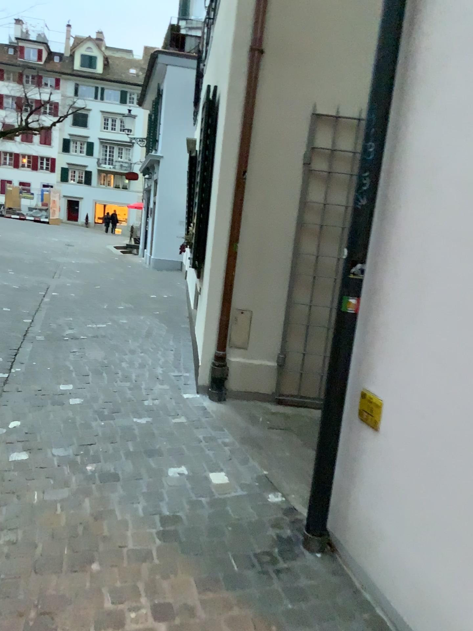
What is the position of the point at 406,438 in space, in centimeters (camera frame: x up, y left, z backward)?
(-45, -58, -178)

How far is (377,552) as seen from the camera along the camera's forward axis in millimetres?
1908

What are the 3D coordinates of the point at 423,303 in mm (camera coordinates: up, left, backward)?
(18, -627, -1737)

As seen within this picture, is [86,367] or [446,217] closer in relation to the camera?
[446,217]

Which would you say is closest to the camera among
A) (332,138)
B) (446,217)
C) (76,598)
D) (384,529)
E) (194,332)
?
(446,217)

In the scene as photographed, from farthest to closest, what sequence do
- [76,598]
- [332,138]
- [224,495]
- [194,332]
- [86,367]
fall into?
[86,367] → [194,332] → [332,138] → [224,495] → [76,598]

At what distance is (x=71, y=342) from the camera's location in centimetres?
497

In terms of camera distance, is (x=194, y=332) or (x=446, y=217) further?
(x=194, y=332)

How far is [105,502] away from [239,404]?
1.65 metres

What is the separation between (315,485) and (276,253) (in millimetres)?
2034

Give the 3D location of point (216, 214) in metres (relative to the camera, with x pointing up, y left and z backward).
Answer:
(0.68, 0.14, -3.78)

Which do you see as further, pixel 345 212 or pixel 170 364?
pixel 170 364

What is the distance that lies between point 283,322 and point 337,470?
1.80m

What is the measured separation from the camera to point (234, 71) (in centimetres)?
358

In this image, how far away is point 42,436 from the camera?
302 cm

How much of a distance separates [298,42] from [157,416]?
8.88 feet

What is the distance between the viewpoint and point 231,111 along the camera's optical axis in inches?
142

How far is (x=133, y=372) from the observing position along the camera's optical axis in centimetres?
431

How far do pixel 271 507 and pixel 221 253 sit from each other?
1898 millimetres

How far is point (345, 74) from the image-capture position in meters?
3.59

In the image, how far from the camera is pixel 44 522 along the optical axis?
2184 millimetres

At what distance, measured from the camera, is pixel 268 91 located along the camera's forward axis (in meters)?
3.64

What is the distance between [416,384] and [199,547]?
110cm
